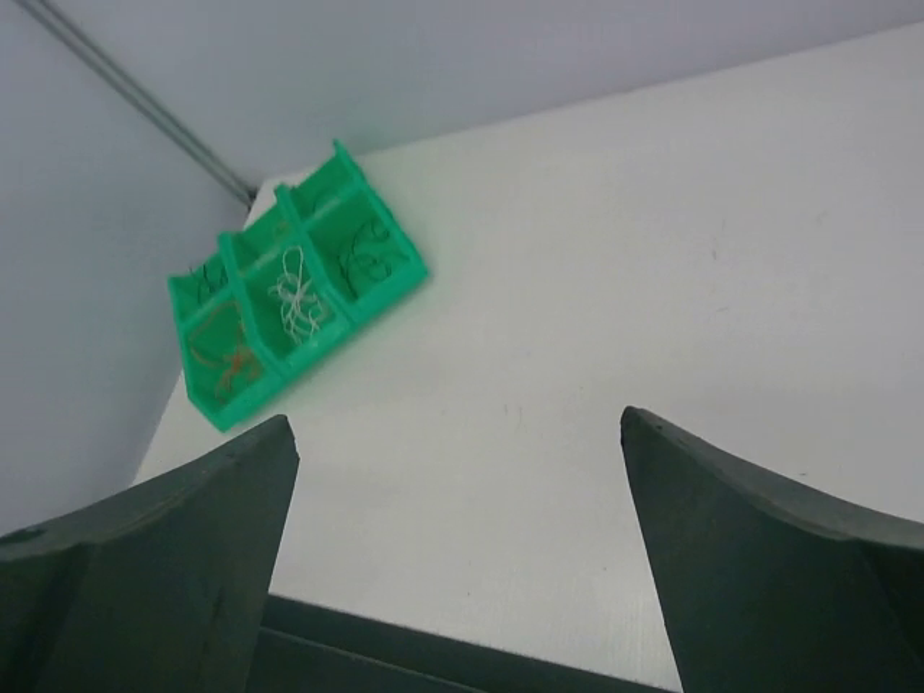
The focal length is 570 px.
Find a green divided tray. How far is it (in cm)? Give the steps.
Position in the image: (290, 285)
Edges: (184, 363), (386, 207)
Size in pixels = √((386 - 184)² + (363 - 207)²) = 255 px
Actual size ≈ 36.7 cm
Distance = focal length · actual size / size in pixels = 570 · 36.7 / 255 = 82.0 cm
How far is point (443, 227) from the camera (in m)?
0.797
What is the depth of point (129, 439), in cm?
92.4
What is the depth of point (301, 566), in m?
0.645
